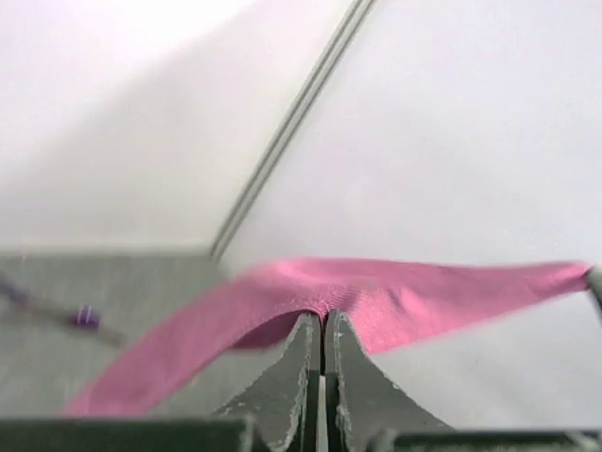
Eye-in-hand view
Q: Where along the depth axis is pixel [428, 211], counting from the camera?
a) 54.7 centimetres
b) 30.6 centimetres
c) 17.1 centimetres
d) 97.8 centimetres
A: d
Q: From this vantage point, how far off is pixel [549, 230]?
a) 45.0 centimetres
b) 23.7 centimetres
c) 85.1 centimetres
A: c
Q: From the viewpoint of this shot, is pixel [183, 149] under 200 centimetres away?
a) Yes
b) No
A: a
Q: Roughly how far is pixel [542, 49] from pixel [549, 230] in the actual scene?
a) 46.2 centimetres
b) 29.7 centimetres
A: b
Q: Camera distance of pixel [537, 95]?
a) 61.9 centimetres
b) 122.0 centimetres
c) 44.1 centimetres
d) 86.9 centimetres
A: d
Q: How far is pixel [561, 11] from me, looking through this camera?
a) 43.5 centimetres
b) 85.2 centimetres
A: b
